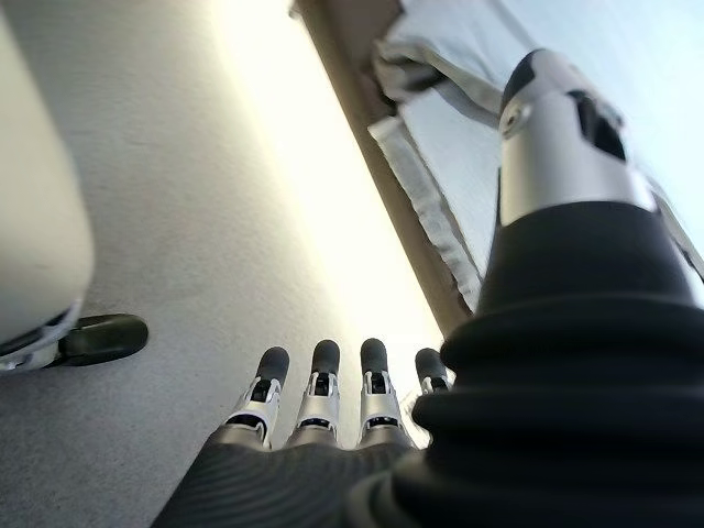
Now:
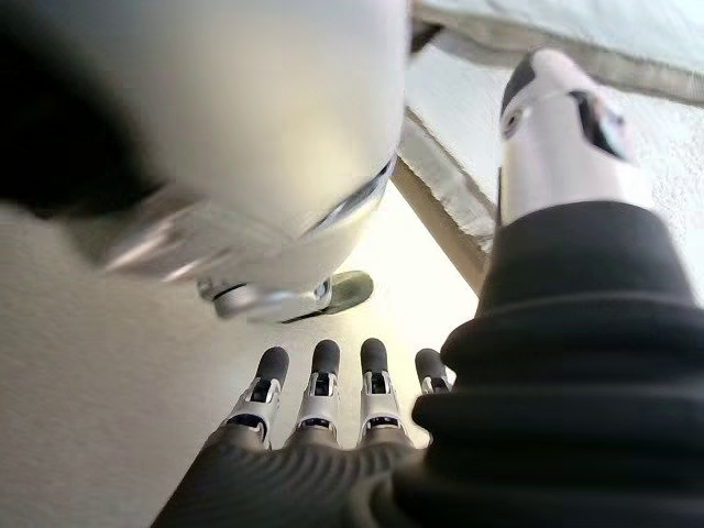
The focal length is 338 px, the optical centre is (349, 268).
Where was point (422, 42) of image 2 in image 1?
[430, 88]
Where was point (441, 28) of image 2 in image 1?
[446, 82]
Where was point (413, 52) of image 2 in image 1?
[421, 93]
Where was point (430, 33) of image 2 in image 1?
[437, 84]
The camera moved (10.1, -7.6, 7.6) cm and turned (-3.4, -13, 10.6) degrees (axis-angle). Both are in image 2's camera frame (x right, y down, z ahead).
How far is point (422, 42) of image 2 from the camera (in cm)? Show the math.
Match in image 1: (430, 88)
Lens distortion: small
Corrected for the turn = (430, 88) rotated by (3.4, 13, -10.6) degrees = (480, 26)
Disparity in x = 480 - 422 = 58 px
Pixels from centre = 480 - 349 = 131 px
Depth = (focal length * move right - pixels from centre * move ahead) / disparity = (338 * 10.1 - 131 * 7.6) / 58 = (3413.8 - 995.6) / 58 = 2418.2 / 58 = 41.7 cm
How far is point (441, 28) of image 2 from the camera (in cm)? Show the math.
Match in image 1: (446, 82)
Lens distortion: small
Corrected for the turn = (446, 82) rotated by (3.4, 13, -10.6) degrees = (497, 13)
Disparity in x = 497 - 441 = 56 px
Pixels from centre = 497 - 349 = 148 px
Depth = (focal length * move right - pixels from centre * move ahead) / disparity = (338 * 10.1 - 148 * 7.6) / 56 = (3413.8 - 1124.8) / 56 = 2289 / 56 = 40.9 cm
